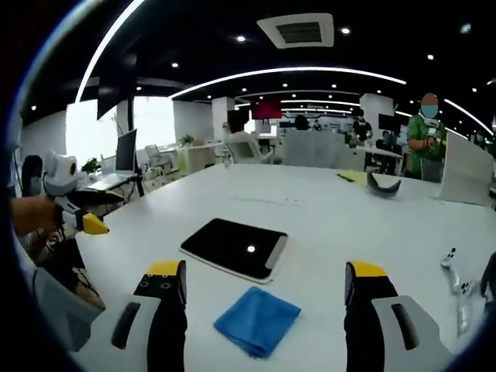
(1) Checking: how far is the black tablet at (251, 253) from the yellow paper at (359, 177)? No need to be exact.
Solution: about 783 millimeters
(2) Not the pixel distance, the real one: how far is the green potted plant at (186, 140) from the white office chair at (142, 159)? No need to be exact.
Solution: about 1537 millimeters
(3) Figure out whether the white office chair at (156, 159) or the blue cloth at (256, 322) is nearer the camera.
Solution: the blue cloth
